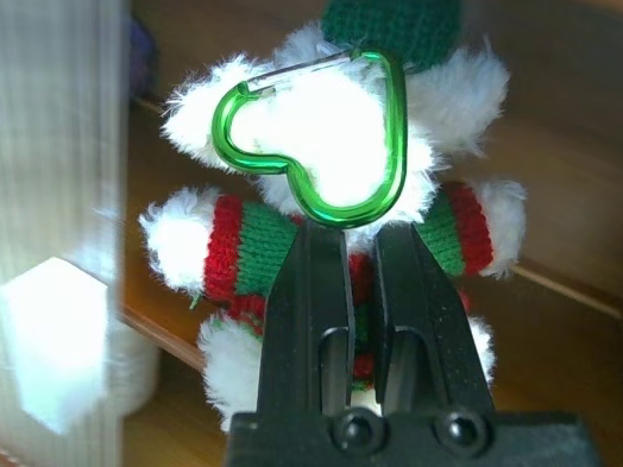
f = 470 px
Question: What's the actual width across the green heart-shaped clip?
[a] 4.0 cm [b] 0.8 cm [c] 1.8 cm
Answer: a

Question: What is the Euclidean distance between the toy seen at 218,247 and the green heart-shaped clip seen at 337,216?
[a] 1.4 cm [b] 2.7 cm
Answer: b

